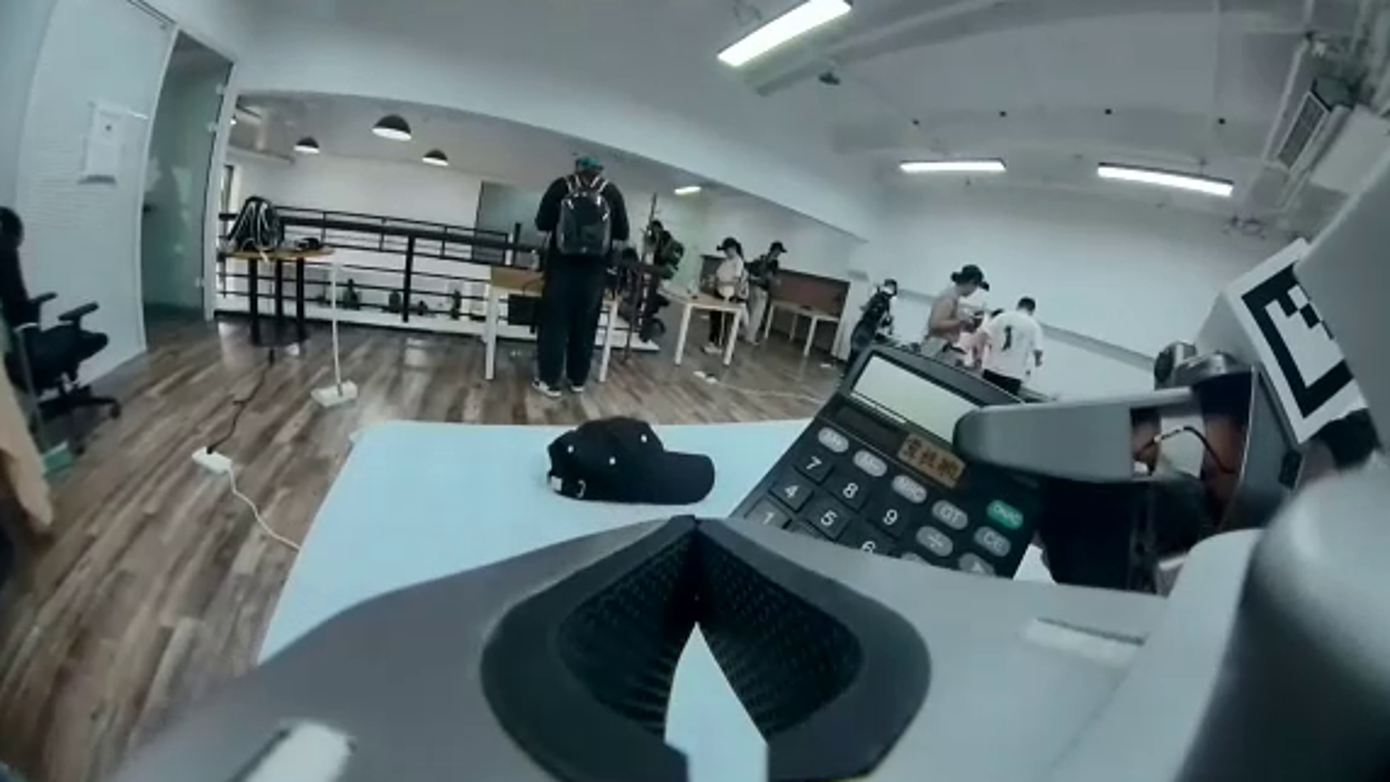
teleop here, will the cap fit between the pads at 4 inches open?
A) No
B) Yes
A) No
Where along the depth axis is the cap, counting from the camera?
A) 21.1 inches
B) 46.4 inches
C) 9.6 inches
A) 21.1 inches
